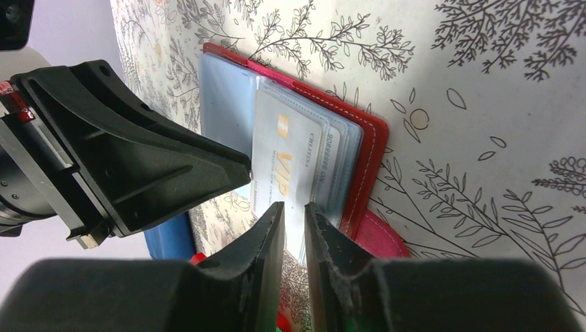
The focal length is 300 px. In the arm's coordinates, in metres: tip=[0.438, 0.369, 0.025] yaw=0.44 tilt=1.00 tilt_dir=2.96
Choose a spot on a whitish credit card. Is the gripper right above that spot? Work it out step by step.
Whitish credit card: pixel (287, 135)
Spot straight below the gripper: (321, 196)
Gap right in the picture ~ -0.013 m
Gap up in the picture ~ 0.033 m
Picture right, in the arm's axes = (cos(yaw), sin(yaw)) = (cos(0.44), sin(0.44)) = (0.905, 0.426)
Picture up, in the arm's axes = (-sin(yaw), cos(yaw)) = (-0.426, 0.905)
Move = gap right * picture right + gap up * picture up = -0.013 * (0.905, 0.426) + 0.033 * (-0.426, 0.905) = (-0.026, 0.024) m
New position = tip + move = (0.438, 0.369) + (-0.026, 0.024) = (0.412, 0.393) m
Length of the move = sqrt((-0.026)**2 + 0.024**2) = 0.035 m
Lined up (within 0.02 m)? 0.035 >= 0.02, so no
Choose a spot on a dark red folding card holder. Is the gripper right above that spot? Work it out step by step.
Dark red folding card holder: pixel (375, 128)
Spot straight below the gripper: (321, 196)
Gap right in the picture ~ 0.033 m
Gap up in the picture ~ 0.043 m
Picture right, in the arm's axes = (cos(yaw), sin(yaw)) = (cos(0.44), sin(0.44)) = (0.905, 0.426)
Picture up, in the arm's axes = (-sin(yaw), cos(yaw)) = (-0.426, 0.905)
Move = gap right * picture right + gap up * picture up = 0.033 * (0.905, 0.426) + 0.043 * (-0.426, 0.905) = (0.012, 0.053) m
New position = tip + move = (0.438, 0.369) + (0.012, 0.053) = (0.450, 0.422) m
Length of the move = sqrt(0.012**2 + 0.053**2) = 0.054 m
Lined up (within 0.02 m)? 0.054 >= 0.02, so no
